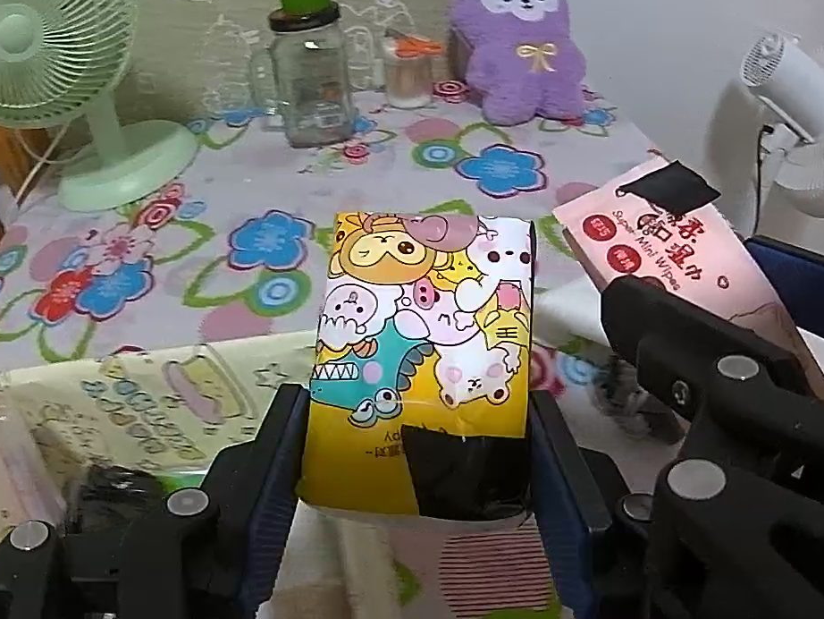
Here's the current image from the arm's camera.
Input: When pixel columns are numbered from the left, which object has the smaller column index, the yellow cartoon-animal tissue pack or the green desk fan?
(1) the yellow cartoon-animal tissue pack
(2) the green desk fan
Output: 2
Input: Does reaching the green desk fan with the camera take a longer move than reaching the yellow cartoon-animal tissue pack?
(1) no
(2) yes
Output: 2
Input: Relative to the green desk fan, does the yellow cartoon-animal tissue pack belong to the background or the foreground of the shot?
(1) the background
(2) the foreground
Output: 2
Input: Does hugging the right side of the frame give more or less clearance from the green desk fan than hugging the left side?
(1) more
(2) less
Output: 1
